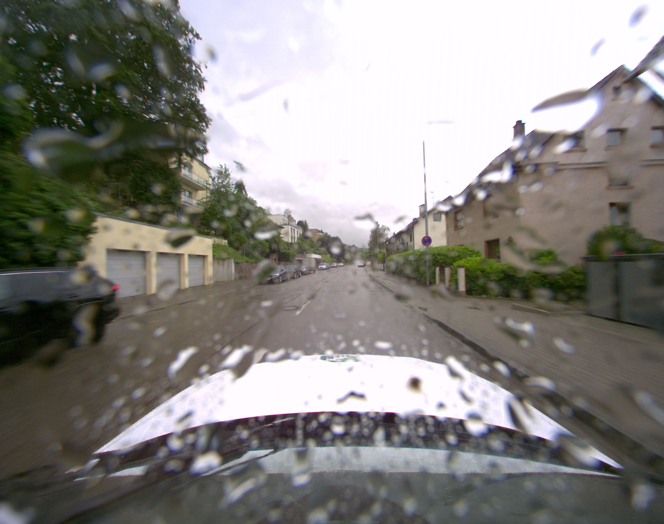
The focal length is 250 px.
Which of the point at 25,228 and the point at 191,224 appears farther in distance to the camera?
the point at 191,224

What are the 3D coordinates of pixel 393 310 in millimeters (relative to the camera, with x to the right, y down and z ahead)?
(1754, 1527, 7730)

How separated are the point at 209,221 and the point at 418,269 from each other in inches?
891

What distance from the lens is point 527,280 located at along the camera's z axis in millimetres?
10941

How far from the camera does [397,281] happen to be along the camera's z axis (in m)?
16.9

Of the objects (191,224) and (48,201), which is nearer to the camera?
(48,201)

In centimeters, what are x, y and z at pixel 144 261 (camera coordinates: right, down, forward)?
(-1028, 6, 1328)

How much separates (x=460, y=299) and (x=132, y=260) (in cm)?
1526

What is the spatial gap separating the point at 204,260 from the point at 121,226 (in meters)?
7.73

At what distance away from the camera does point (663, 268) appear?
14.4 feet

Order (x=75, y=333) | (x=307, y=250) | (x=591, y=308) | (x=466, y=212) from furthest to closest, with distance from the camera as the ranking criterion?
(x=307, y=250), (x=466, y=212), (x=591, y=308), (x=75, y=333)

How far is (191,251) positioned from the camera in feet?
55.7

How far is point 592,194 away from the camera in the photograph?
42.8 ft

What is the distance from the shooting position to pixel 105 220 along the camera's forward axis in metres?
10.8

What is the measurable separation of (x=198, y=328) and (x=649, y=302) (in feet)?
31.3

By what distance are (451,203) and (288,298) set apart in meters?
17.3

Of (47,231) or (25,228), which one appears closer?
(25,228)

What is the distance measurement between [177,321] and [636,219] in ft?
70.4

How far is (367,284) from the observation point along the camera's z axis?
52.3ft

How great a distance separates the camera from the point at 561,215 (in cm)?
1311

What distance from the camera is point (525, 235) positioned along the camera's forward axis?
13.2 meters

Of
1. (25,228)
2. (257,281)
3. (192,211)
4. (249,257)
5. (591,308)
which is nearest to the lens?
(591,308)

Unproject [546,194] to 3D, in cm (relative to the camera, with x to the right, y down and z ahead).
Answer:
(1113, -344, 1315)
